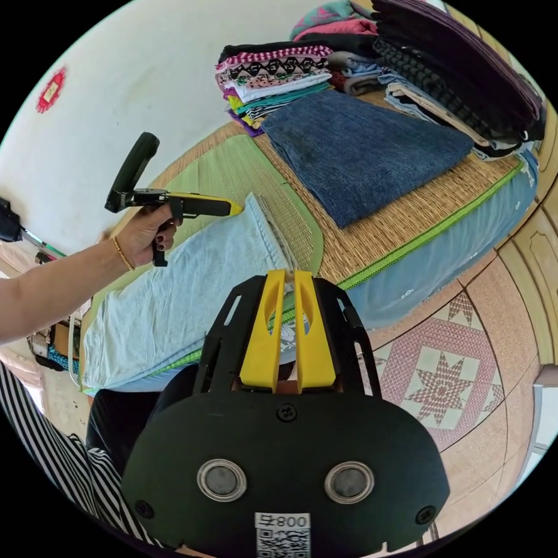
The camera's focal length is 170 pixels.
**Question:** is pixel 146,368 closer than 50 cm to the camera
(yes/no)
**Answer:** yes

**Question:** Roughly how far is pixel 193,245 from pixel 374,152 in the actual scene?
**Answer:** around 42.9 cm

**Question:** Pixel 193,245 is how far from the camera?
**Answer:** around 38.2 cm

**Question:** Work out how far pixel 241,216 is from the camera's viewpoint.
**Answer:** around 34.9 cm

**Question:** I need to know if pixel 166,301 is closer than 20 cm to the camera. (yes/no)
**Answer:** no

**Question:** pixel 155,331 vs pixel 321,158, which is further away
**Answer:** pixel 155,331

